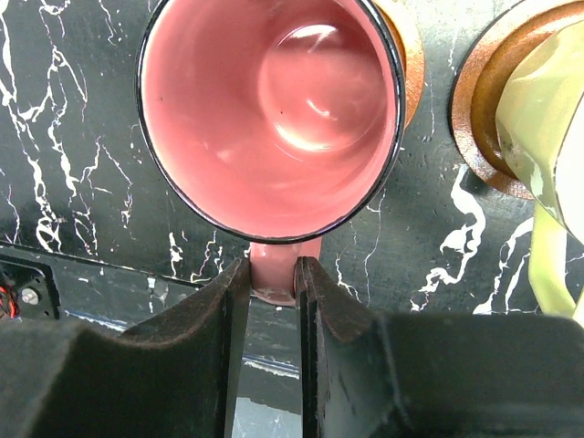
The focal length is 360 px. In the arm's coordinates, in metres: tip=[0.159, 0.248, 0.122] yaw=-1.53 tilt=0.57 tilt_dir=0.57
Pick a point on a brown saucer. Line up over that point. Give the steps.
Brown saucer: at (532, 20)
Going straight down, the gripper lands at: (273, 262)
Error right in the picture ≈ 0.100 m
Error up in the picture ≈ 0.099 m
Picture right, in the arm's axes = (cos(yaw), sin(yaw)) = (cos(-1.53), sin(-1.53)) = (0.041, -0.999)
Picture up, in the arm's axes = (-sin(yaw), cos(yaw)) = (0.999, 0.041)
Move = error right × picture right + error up × picture up = 0.100 × (0.041, -0.999) + 0.099 × (0.999, 0.041) = (0.103, -0.096) m
Target = tip + move = (0.159, 0.248) + (0.103, -0.096) = (0.262, 0.152) m
Length of the move = √(0.103² + (-0.096)²) = 0.141 m
Lined up to begin with (within 0.02 m)? 0.141 ≥ 0.02, so no
